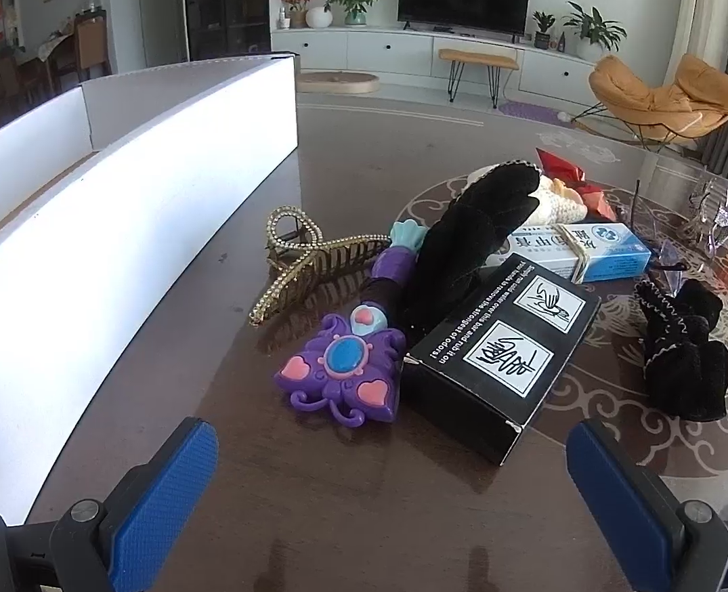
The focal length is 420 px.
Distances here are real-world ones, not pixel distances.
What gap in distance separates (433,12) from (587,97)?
117.3 centimetres

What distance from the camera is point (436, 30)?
2415 millimetres

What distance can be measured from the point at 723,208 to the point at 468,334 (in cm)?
28.7

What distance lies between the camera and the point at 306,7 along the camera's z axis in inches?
98.46

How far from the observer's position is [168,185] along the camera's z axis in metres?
0.23

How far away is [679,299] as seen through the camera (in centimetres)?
19.3

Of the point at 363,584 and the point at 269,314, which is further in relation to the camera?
the point at 269,314

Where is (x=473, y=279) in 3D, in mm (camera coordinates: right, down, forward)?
(56, -9, 209)

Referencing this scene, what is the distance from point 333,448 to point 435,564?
6.5 centimetres

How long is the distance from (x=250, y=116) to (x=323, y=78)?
8.338 feet

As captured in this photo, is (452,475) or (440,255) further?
(440,255)

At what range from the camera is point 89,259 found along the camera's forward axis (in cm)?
17.2

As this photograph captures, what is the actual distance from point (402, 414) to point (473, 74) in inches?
106.90

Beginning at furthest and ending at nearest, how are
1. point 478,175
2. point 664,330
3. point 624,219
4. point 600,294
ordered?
point 624,219 > point 478,175 > point 600,294 > point 664,330

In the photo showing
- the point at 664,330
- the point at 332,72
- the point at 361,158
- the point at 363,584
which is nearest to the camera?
the point at 363,584

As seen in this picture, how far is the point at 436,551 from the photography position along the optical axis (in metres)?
0.14

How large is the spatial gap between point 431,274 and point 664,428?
147mm

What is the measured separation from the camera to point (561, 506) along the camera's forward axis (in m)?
0.14

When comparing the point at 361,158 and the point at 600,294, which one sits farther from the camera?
the point at 361,158

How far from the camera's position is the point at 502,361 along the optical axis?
6.33 inches

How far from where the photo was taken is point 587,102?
7.399 feet

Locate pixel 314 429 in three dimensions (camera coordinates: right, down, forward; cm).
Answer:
(-2.2, 5.9, 17.6)

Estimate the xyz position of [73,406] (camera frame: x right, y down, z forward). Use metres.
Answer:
(-0.147, 0.054, 0.168)
